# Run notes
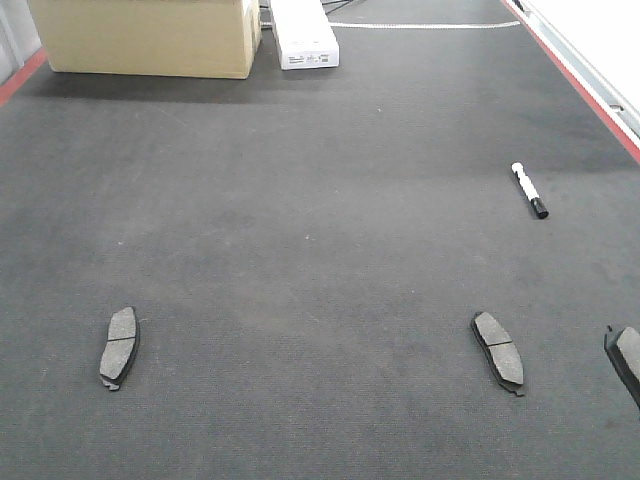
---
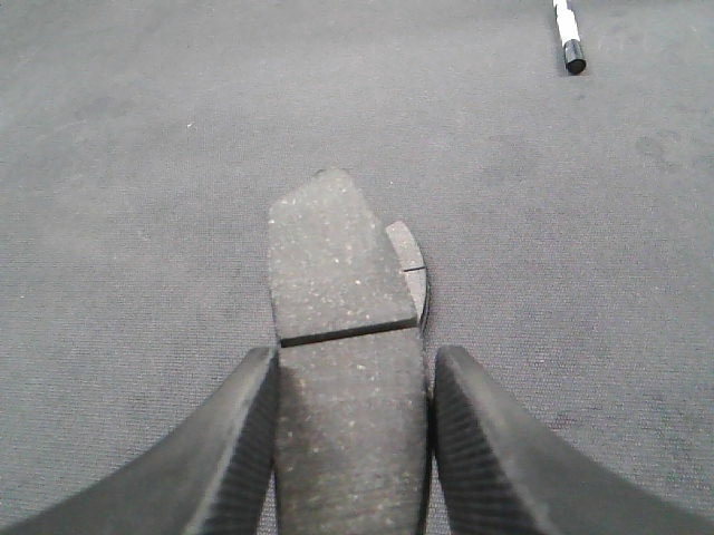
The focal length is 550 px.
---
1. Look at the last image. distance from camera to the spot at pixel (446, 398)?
~10.7 cm
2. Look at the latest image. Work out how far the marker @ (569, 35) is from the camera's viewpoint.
~54.0 cm
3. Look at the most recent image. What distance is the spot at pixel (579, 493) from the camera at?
~7.0 cm
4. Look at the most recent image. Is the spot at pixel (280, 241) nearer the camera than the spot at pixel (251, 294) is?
yes
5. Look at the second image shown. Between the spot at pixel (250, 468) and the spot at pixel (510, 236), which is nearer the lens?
the spot at pixel (250, 468)
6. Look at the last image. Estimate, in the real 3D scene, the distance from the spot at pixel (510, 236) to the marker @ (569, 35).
~26.4 cm
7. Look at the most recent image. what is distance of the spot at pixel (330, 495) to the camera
~10.8 cm
